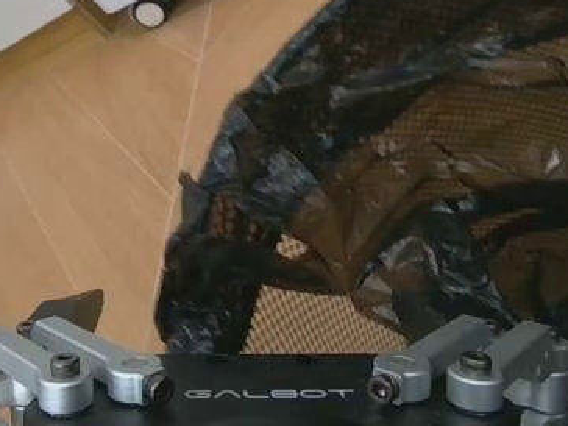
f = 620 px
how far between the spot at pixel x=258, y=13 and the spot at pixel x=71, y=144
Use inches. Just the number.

12.1

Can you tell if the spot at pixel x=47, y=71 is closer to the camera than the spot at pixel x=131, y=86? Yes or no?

No.

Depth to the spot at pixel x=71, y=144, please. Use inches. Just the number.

31.6

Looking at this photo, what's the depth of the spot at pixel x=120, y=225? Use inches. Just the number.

25.8

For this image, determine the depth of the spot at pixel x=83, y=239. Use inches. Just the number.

26.8

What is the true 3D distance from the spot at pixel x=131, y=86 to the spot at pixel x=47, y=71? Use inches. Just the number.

10.3

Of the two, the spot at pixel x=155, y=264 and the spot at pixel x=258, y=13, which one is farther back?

spot at pixel x=258, y=13

